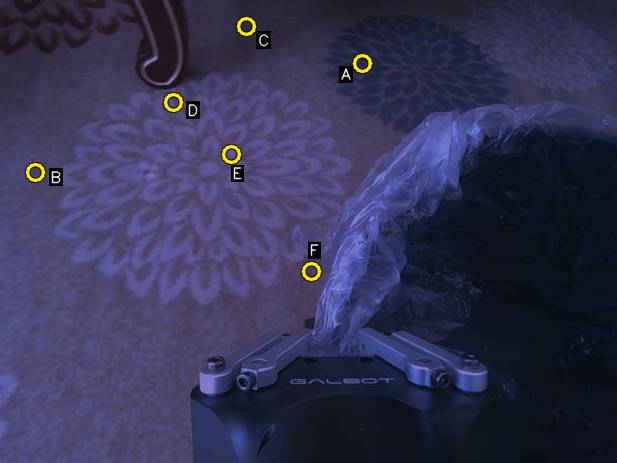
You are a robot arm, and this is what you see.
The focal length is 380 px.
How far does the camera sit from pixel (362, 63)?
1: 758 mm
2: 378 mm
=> 1
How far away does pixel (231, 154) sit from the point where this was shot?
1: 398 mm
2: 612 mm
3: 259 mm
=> 2
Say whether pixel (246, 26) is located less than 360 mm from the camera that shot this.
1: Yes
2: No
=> 2
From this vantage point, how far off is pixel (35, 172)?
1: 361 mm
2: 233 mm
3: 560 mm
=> 3
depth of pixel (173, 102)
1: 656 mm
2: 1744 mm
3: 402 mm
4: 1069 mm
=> 1
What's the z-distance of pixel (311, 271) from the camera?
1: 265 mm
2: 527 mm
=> 2
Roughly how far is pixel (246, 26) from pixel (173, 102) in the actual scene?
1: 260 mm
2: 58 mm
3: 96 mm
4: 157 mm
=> 1
